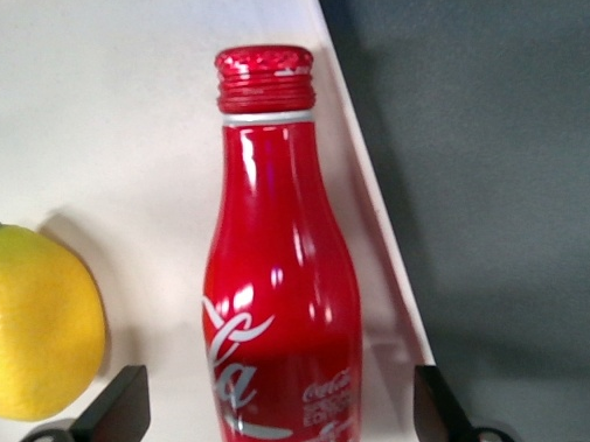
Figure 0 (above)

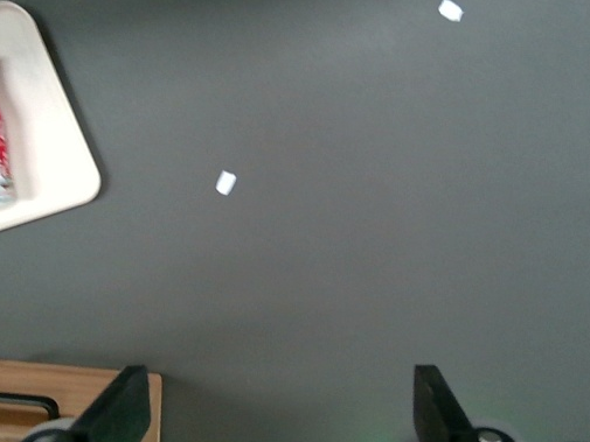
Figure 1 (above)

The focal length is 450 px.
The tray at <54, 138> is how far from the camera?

61.3 cm.

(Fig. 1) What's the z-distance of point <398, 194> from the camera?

64.0 cm.

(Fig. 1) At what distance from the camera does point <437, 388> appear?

12.0 cm.

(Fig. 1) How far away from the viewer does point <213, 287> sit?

66.4 cm.

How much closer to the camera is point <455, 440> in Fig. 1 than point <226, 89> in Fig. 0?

2.5 cm.

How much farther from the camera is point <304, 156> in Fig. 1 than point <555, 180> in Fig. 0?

48.0 cm.

